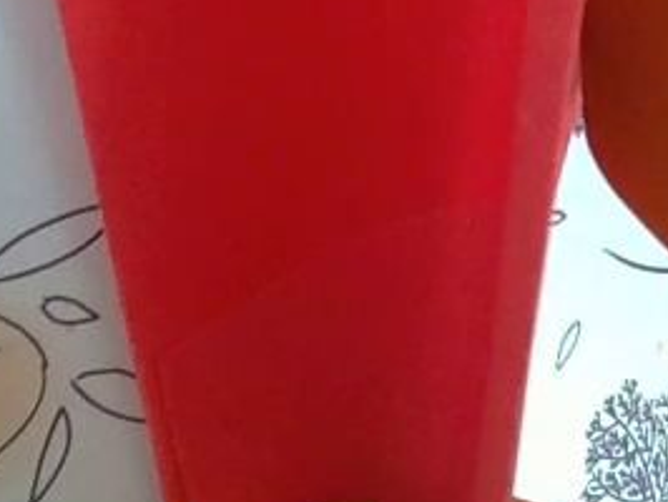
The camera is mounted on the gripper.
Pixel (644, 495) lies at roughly 0.123 meters from the camera.
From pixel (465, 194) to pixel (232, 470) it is 0.031 meters.
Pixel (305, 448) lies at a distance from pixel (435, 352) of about 0.014 meters.
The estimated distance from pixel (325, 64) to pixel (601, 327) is 0.053 meters.
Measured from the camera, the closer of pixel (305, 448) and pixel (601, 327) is pixel (305, 448).
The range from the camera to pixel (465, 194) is 0.082 meters.
